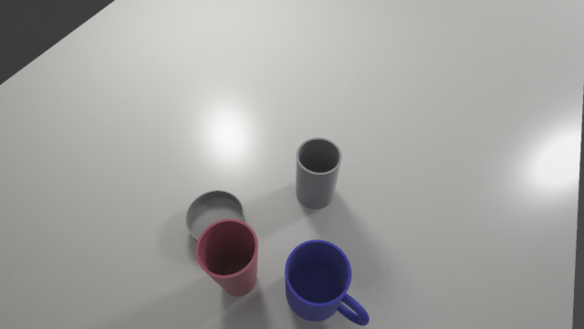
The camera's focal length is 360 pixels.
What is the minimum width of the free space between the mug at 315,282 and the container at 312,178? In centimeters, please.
8.0cm
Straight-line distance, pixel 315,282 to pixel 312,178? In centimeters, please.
13.6cm
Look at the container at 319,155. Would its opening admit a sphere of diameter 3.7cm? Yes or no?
Yes
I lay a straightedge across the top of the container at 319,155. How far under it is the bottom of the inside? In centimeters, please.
9.4cm
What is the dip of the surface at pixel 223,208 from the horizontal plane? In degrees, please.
0°
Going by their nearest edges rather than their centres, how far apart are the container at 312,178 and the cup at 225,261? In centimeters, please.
10.6cm
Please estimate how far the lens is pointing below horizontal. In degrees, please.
56°
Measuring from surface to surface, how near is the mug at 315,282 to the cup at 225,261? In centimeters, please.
3.2cm
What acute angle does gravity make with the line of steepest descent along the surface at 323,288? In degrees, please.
90°
